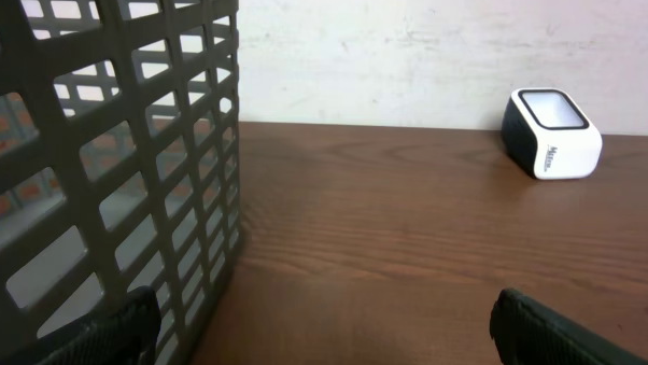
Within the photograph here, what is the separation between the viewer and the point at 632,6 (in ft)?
1.633

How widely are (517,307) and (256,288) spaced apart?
262mm

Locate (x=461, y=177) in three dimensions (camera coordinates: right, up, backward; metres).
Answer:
(0.187, 0.007, -0.477)

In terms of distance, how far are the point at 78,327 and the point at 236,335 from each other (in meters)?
0.229

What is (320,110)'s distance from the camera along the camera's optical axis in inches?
23.95

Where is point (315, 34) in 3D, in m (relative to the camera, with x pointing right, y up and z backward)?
(-0.013, 0.229, -0.542)

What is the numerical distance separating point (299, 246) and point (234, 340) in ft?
0.380

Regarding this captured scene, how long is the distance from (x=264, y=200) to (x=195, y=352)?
0.644 ft

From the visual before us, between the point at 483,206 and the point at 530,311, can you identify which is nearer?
the point at 530,311

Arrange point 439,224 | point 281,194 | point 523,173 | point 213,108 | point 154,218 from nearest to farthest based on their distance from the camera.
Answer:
point 154,218 < point 213,108 < point 439,224 < point 281,194 < point 523,173

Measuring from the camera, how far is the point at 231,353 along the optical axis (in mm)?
263

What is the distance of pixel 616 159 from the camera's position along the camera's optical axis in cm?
52.4

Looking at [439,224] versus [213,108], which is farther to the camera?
[439,224]

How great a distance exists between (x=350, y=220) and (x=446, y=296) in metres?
0.132

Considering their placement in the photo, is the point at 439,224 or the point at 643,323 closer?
the point at 643,323

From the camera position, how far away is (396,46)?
1.784ft

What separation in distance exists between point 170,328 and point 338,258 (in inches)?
6.96

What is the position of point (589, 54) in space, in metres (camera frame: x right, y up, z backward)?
(0.407, 0.197, -0.533)

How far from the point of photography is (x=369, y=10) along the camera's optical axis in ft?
1.704

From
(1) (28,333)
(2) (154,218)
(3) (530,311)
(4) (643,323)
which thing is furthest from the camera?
(4) (643,323)

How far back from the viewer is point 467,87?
57.1cm

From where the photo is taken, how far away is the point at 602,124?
23.32 inches

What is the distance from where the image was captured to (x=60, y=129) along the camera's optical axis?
4.13 inches
